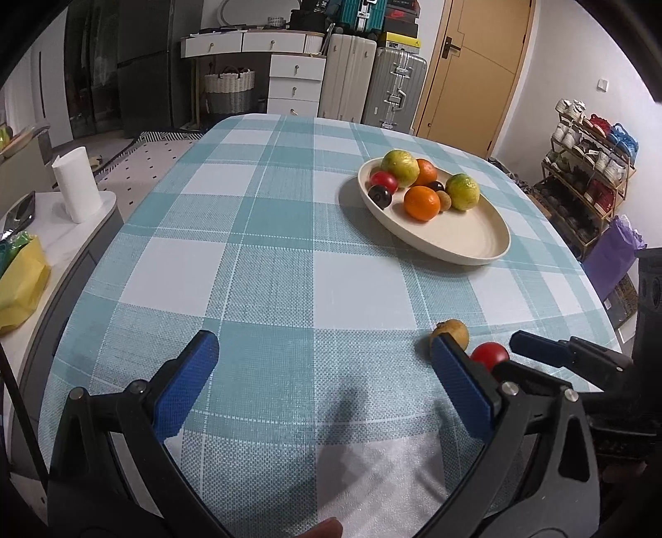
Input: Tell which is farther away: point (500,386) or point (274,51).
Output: Farther: point (274,51)
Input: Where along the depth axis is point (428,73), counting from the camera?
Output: Depth: 63.8 inches.
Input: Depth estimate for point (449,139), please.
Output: 81.6 inches.
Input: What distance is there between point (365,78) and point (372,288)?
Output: Straight line: 64.7 inches.
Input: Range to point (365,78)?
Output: Roughly 51.8 inches from the viewpoint.
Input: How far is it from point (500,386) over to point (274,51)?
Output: Straight line: 70.2 inches.
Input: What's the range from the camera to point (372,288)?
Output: Looks like 7.7 inches.
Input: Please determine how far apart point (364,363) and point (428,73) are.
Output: Straight line: 93.6 inches.
